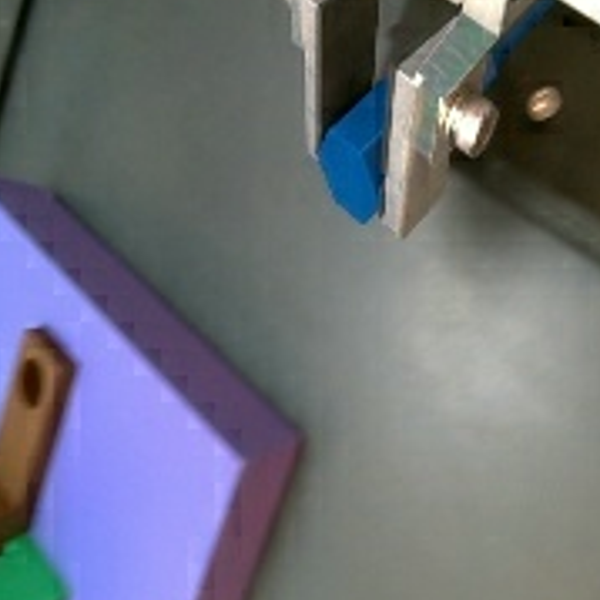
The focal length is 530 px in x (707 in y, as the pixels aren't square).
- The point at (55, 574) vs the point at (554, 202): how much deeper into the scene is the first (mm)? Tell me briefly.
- About 106 mm further away.
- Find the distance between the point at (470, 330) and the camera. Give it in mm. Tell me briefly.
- Close to 223 mm.
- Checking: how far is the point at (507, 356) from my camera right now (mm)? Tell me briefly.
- Approximately 215 mm.
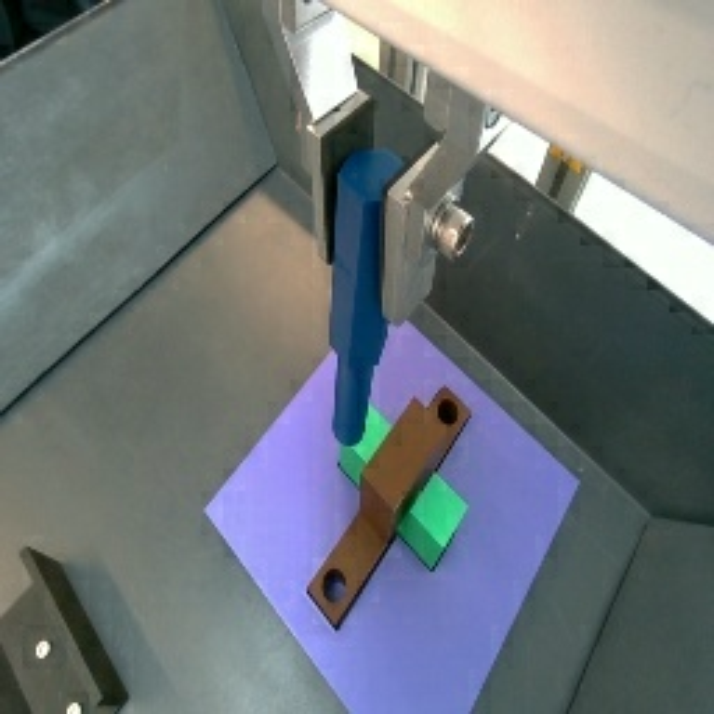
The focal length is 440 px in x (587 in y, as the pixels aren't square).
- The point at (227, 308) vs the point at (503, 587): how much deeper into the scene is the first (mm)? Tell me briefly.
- About 166 mm further away.
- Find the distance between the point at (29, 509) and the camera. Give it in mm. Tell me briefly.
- Close to 417 mm.
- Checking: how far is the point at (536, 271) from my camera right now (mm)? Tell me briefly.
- Approximately 412 mm.
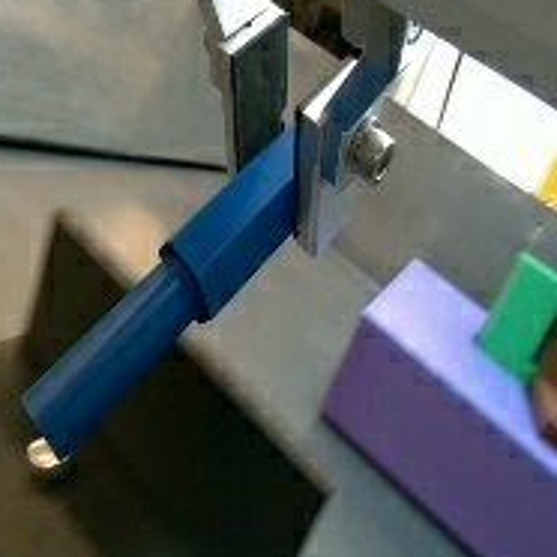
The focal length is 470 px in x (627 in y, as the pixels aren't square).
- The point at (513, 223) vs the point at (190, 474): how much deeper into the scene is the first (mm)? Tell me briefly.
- About 356 mm further away.
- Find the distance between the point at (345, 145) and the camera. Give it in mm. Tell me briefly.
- Close to 117 mm.
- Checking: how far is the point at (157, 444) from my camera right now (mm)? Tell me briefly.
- Approximately 152 mm.
